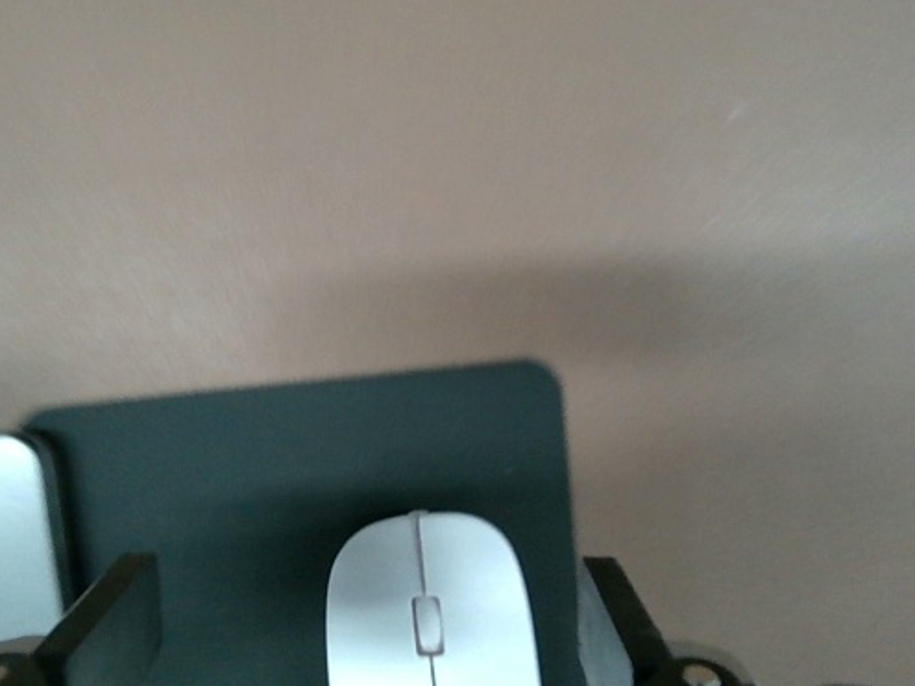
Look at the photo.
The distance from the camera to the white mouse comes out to 20 centimeters.
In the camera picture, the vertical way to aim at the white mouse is down.
